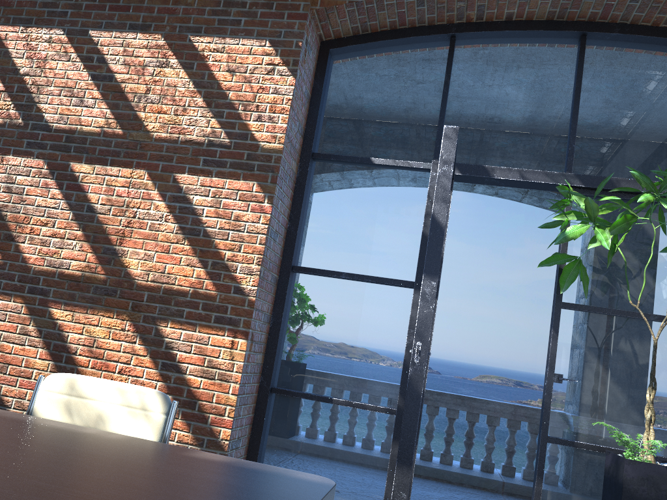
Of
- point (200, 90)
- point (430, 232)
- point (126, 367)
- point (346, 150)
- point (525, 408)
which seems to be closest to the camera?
point (430, 232)

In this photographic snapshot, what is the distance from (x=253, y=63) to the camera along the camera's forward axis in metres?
3.79

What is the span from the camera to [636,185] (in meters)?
3.62

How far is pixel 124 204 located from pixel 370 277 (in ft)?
5.56

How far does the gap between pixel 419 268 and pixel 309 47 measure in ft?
5.51

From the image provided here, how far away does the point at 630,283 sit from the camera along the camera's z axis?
142 inches

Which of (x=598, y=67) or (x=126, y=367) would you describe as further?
(x=598, y=67)

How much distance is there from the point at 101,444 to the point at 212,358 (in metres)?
1.97

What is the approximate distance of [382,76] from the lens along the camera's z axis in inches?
163

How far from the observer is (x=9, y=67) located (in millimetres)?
4134

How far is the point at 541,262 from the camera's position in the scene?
11.5 feet

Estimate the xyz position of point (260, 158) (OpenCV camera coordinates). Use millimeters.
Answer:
(-466, -728, 3670)

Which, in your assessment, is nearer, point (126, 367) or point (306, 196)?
point (126, 367)

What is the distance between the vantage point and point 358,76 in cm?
417

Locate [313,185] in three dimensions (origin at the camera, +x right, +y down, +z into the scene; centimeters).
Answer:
(-14, -62, 408)

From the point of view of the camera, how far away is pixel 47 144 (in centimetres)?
397

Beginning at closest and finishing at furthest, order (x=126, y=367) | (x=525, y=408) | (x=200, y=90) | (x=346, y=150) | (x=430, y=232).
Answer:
1. (x=430, y=232)
2. (x=126, y=367)
3. (x=200, y=90)
4. (x=346, y=150)
5. (x=525, y=408)

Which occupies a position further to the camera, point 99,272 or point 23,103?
point 23,103

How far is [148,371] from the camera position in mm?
3553

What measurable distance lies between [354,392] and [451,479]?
315 centimetres

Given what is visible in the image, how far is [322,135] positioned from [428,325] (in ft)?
5.96

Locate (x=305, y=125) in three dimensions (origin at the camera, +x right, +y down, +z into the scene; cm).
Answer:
(-20, -104, 408)

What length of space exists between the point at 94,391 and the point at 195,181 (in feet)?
6.37
